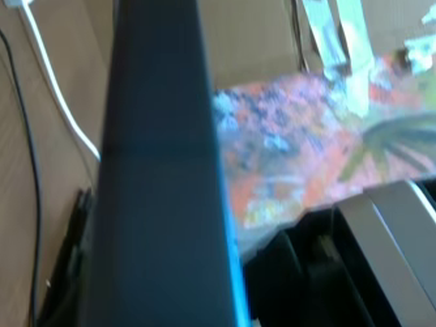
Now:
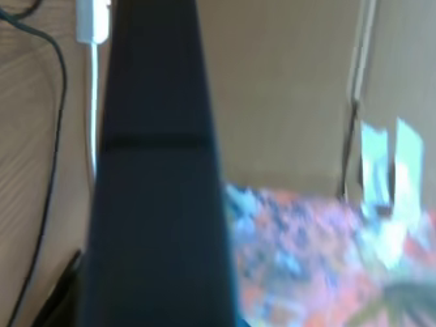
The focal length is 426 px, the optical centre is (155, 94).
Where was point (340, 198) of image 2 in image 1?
[302, 70]
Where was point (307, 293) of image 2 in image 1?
[299, 163]
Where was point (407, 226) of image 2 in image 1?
[367, 75]
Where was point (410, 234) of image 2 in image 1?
[371, 81]
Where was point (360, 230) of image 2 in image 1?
[329, 93]
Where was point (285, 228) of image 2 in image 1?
[264, 114]
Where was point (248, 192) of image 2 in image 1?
[222, 94]
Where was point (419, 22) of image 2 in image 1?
out of view
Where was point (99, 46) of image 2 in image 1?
[31, 5]
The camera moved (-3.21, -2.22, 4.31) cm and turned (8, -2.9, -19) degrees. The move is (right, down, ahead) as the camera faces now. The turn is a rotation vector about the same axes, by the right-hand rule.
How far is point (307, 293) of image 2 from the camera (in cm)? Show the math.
In image 1: (299, 163)
Lens distortion: small
Without the rotation = (299, 163) rotated by (-8, 2.9, 19) degrees = (287, 277)
Parallax in x = 287 − 307 = -20 px
Pixels from centre = 287 − 155 = 132 px
Depth = (focal length × move right − pixels from centre × move ahead) ÷ parallax = (426 × (-3.21) − 132 × 4.31) ÷ (-20) = (-1367.46 − 568.92) ÷ (-20) = -1936.38 ÷ (-20) = 96.8 cm
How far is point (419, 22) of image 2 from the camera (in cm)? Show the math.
In image 1: out of view, so can't triangulate
Depth ≈ 80.0 cm
